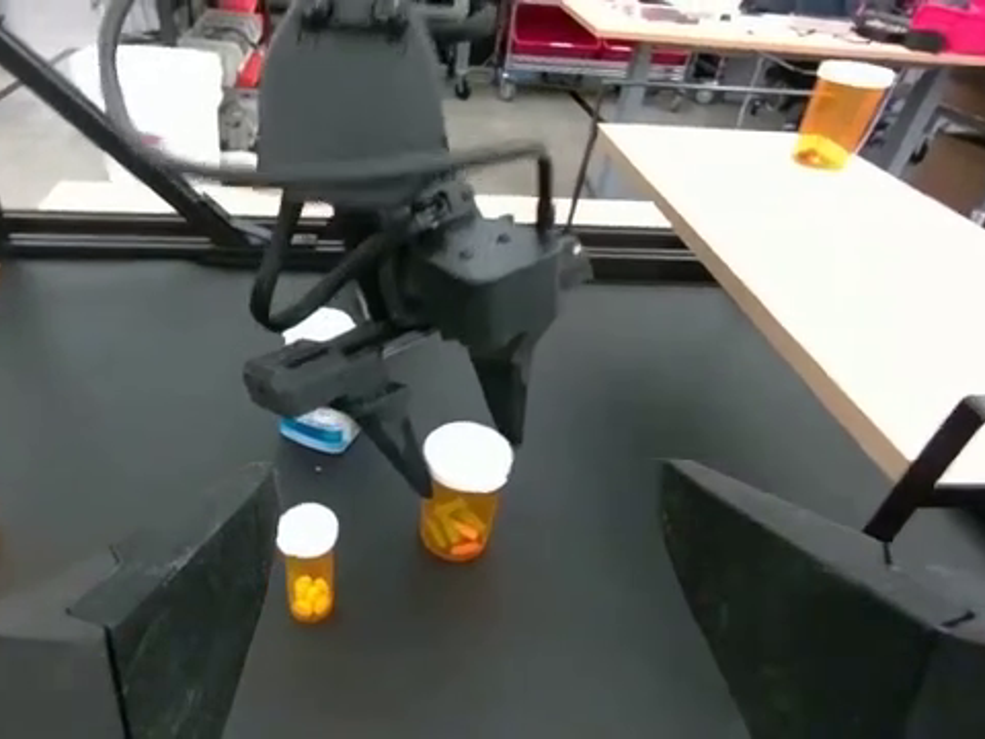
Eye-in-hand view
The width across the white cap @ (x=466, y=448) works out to 4.4 centimeters.
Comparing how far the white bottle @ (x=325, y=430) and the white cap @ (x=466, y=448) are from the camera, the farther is the white bottle.
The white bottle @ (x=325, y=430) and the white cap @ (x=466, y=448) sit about 10.7 centimeters from each other.
